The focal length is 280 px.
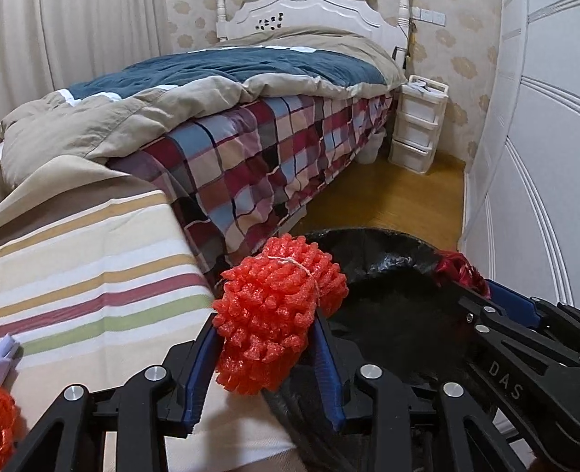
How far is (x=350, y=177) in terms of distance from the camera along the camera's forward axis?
152.0cm

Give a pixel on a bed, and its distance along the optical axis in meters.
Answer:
(261,147), 0.599 meters

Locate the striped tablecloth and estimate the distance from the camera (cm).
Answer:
(76, 272), 17.0 cm

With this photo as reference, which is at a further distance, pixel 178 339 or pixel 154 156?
pixel 154 156

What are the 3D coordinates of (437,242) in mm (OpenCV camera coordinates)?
(678, 21, 1166)

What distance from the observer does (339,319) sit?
327 mm

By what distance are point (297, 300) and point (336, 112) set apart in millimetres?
924

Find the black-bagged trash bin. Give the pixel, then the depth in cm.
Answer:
(390, 262), 32.5 cm

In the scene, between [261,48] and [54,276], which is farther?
[261,48]

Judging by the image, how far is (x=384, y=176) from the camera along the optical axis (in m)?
1.566

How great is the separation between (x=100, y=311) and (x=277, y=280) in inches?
4.99

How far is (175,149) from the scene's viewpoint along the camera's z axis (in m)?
0.411

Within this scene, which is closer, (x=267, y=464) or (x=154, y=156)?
(x=267, y=464)

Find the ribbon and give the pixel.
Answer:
(456,269)

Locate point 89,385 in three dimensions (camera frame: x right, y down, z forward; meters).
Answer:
(-0.108, 0.081, 0.110)

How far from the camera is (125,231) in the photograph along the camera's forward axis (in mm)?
206

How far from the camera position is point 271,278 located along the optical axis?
107mm

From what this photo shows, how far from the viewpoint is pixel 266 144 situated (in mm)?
615

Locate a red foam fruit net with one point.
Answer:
[277,303]

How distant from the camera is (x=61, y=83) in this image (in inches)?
45.15

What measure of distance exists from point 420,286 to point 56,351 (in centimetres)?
35.8

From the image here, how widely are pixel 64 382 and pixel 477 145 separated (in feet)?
7.176
